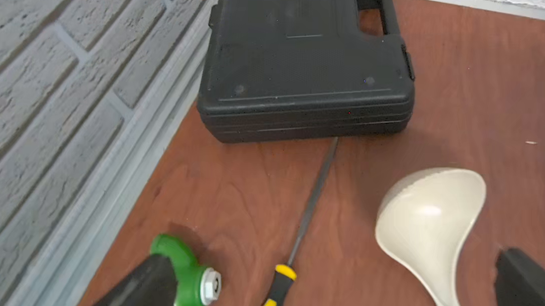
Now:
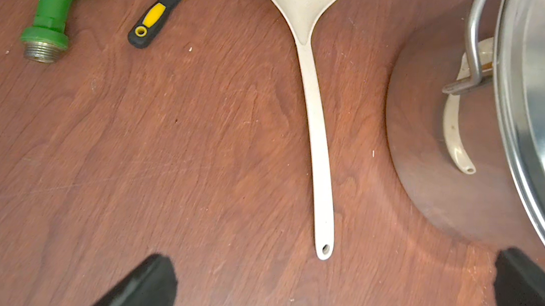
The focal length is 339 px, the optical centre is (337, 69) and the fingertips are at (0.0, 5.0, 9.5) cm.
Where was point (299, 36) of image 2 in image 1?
[440, 295]
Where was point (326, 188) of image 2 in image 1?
out of view
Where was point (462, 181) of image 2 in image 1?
out of view
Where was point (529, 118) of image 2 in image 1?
out of view
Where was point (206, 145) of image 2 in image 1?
out of view
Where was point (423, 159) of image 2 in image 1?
out of view
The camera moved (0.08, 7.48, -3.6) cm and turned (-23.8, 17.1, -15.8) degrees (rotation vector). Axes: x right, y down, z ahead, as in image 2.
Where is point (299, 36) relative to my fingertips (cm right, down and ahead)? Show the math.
Match in image 1: (440, 295)
Lens distortion: small, but non-square pixels can throw off triangulation
Depth by eye ≈ 33.2 cm
Right of the camera ≈ -3.7 cm
Down from the camera ≈ -3.0 cm
From the fingertips = (right, down, depth) − fingertips = (-3.7, -3.0, 33.2) − (0.0, 5.0, 9.5) = (-3.7, -8.0, 23.7) cm
Would closing now pinch that exact spot? no
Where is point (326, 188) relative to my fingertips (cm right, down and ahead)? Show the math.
Match in image 1: out of view, so can't triangulate
Depth by eye ≈ 31.2 cm
Right of the camera ≈ -1.1 cm
Down from the camera ≈ 10.2 cm
From the fingertips = (right, down, depth) − fingertips = (-1.1, 10.2, 31.2) − (0.0, 5.0, 9.5) = (-1.1, 5.2, 21.7) cm
Would closing now pinch that exact spot? no
